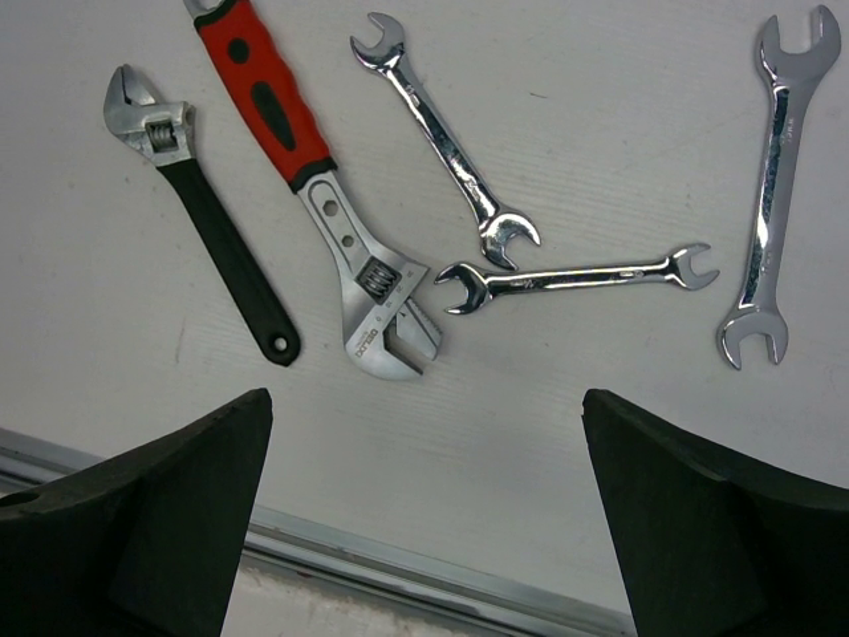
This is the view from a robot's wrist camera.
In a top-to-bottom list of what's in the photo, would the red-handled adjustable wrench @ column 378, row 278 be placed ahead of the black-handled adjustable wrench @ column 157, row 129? No.
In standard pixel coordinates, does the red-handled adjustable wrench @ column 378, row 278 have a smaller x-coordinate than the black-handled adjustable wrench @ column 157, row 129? No.
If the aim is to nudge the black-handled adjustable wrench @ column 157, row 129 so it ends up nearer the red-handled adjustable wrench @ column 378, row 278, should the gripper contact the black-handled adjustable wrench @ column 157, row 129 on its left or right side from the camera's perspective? Left.
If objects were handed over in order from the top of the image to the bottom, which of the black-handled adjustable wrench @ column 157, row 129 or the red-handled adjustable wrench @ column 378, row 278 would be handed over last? The red-handled adjustable wrench.
